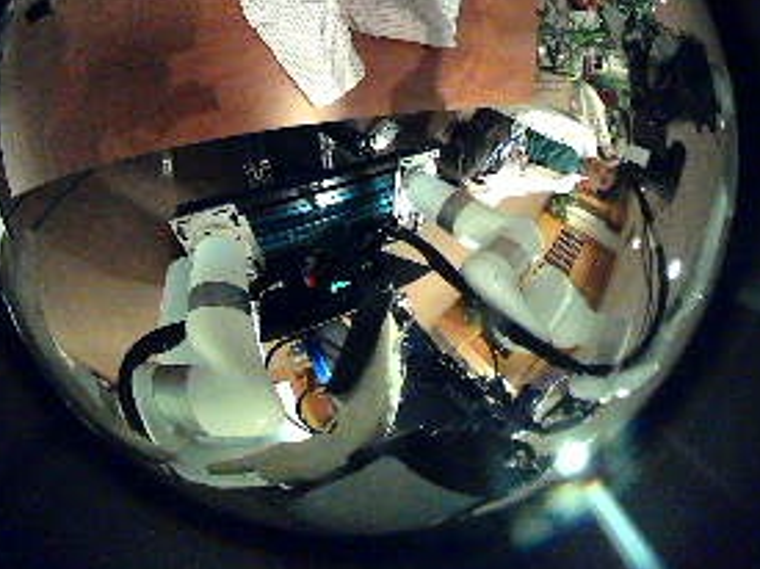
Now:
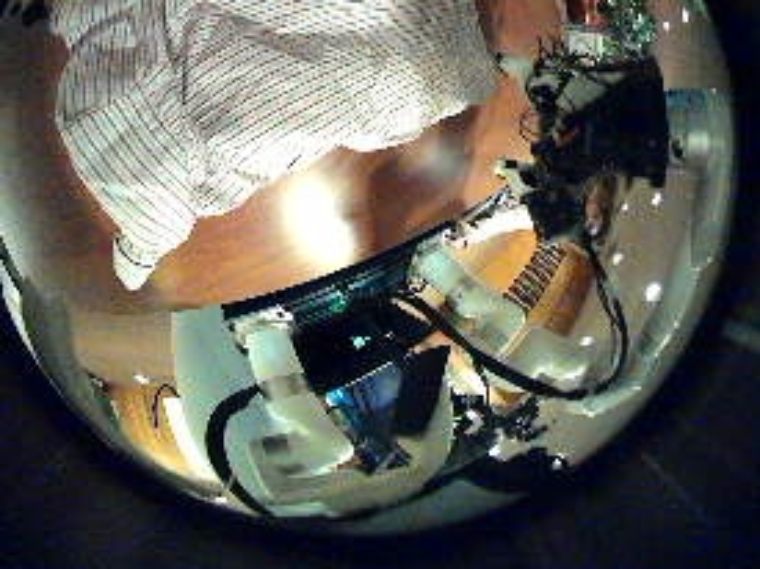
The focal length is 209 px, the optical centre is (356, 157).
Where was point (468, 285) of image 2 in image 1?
[464, 200]
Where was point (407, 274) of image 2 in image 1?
[395, 201]
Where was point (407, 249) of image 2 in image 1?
[389, 163]
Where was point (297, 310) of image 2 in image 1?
[255, 221]
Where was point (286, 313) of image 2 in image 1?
[240, 218]
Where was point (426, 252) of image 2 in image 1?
[413, 172]
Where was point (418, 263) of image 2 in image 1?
[405, 186]
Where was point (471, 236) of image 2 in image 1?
[477, 196]
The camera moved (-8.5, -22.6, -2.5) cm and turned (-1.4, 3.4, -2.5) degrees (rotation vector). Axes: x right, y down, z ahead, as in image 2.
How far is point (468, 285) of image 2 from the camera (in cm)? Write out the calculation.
Same point in image 1: (464, 200)
Lens distortion: too large to triangulate
Estimated depth ≈ 41.4 cm
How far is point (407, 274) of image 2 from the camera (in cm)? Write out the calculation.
Same point in image 1: (395, 201)
Lens distortion: too large to triangulate
Estimated depth ≈ 53.6 cm
